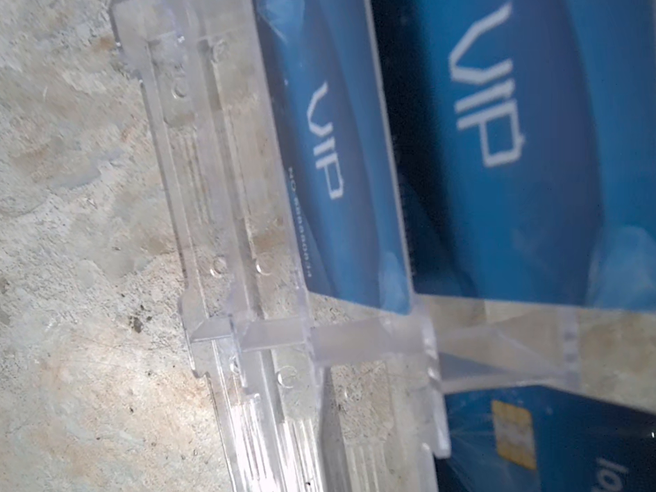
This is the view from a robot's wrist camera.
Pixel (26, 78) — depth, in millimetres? About 184 mm from the camera.
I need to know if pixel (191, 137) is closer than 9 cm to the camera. Nope.
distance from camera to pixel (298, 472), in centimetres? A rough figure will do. 19 cm, roughly.
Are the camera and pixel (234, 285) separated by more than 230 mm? Nope.
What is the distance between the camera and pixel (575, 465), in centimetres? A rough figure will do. Looks like 7 cm.
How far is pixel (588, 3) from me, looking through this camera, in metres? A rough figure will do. Around 0.06 m.
